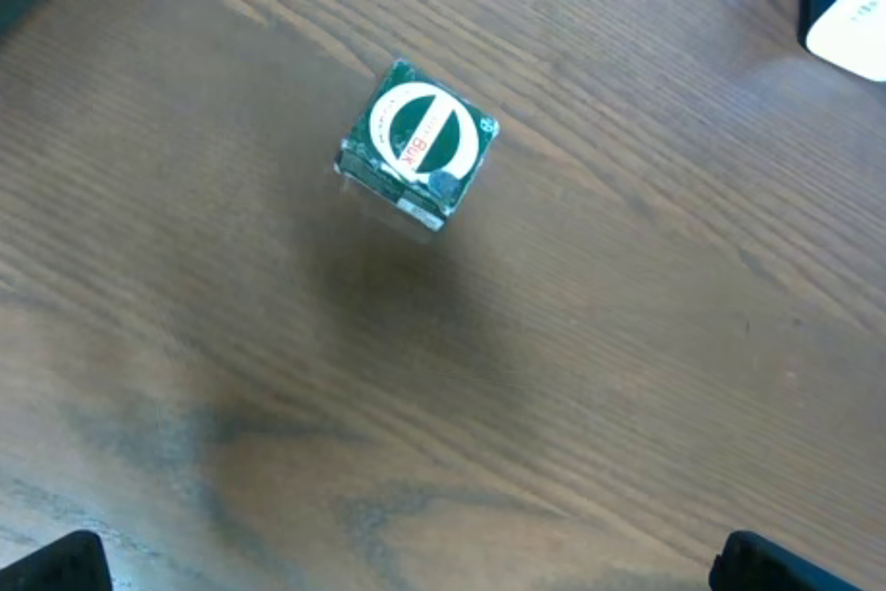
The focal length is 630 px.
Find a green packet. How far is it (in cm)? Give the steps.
Position in the image: (415, 143)
Edges: (366, 112), (472, 179)
Size in the image = sqrt((472 - 366)**2 + (179 - 112)**2) = 125 px
True size ~ 6.0 cm
Depth = focal length * true size / size in the image = 630 * 6.0 / 125 = 30.2 cm
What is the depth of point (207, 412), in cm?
26.8
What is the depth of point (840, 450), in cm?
36.2
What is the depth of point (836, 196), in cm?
41.1
